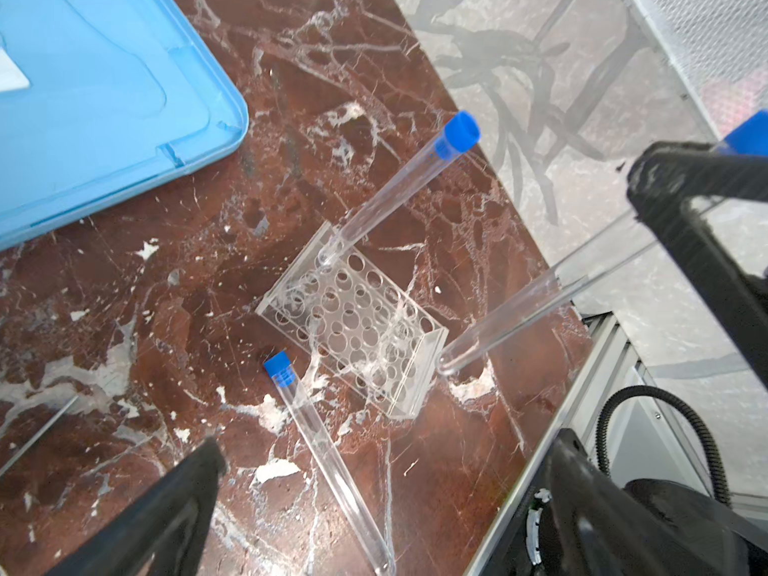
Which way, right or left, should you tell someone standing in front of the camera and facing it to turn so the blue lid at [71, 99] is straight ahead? right
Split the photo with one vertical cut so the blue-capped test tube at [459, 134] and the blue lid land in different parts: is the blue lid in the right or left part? left
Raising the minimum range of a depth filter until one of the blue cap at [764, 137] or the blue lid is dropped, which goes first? the blue cap
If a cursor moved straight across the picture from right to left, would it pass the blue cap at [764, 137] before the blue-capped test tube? yes
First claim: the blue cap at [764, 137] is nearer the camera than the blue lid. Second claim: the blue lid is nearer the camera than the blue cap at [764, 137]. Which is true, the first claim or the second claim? the first claim
